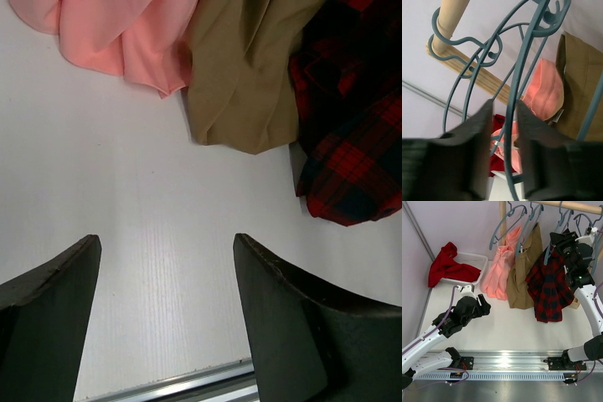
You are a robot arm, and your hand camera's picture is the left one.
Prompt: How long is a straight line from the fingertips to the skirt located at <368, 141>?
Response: The Euclidean distance from the gripper fingertips to the skirt located at <368, 141> is 33.5 centimetres.

